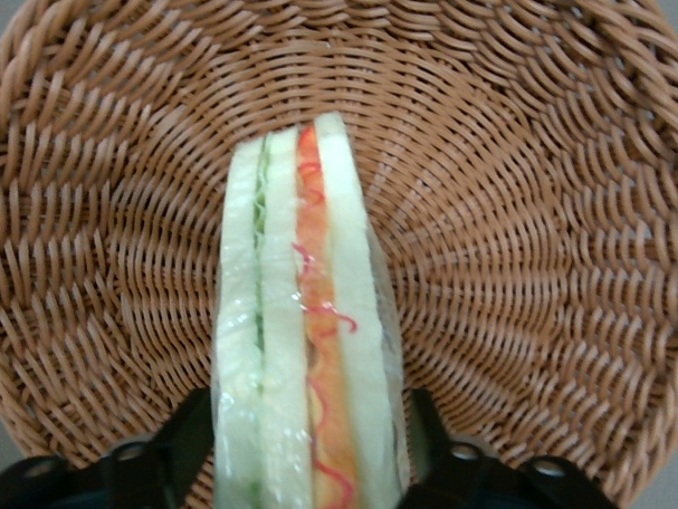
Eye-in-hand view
Not the pixel distance, the real one: how far is the point at x=350, y=163 from the sandwich near x=304, y=338? I need it in m. No need to be exact. Leave out the unit.
0.06

What's the camera depth reading for the point at x=136, y=117? I need it in m. No need to be exact. Leave out the unit.
0.19

